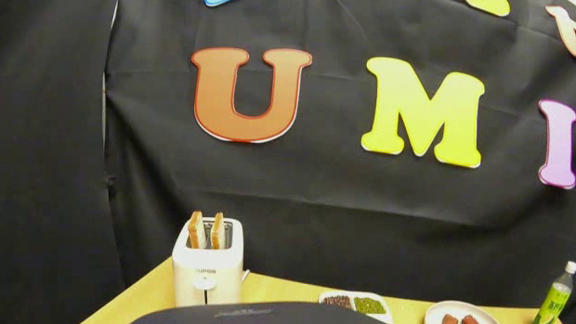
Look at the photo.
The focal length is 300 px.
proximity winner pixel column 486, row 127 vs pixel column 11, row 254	pixel column 11, row 254
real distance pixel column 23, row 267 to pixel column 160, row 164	51.7 cm
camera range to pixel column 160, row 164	75.5 cm
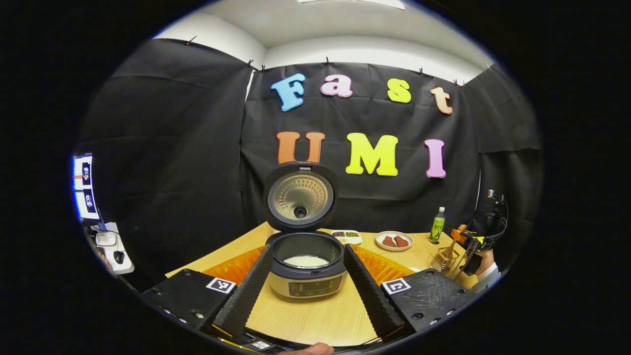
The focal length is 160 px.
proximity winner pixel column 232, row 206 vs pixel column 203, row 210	pixel column 203, row 210
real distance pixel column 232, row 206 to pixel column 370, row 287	106.0 cm
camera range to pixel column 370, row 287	7.4 cm
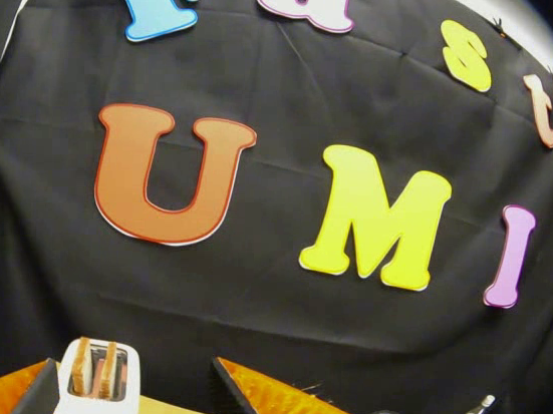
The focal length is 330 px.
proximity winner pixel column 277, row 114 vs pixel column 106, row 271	pixel column 106, row 271
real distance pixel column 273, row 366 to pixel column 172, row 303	29.2 cm
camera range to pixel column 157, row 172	59.7 cm
